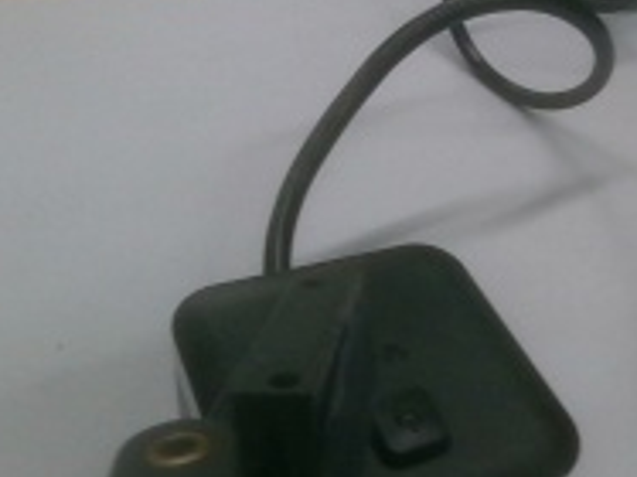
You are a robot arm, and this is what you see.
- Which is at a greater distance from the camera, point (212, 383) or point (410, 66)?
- Point (410, 66).
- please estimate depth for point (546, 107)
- 29.1 centimetres.
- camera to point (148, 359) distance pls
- 20.1 centimetres.
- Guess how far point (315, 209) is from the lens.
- 24.8 centimetres.
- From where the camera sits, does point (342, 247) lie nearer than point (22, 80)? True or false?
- True.
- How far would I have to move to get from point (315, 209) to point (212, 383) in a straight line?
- 14.5 centimetres.
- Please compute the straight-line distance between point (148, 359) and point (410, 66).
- 18.1 centimetres.
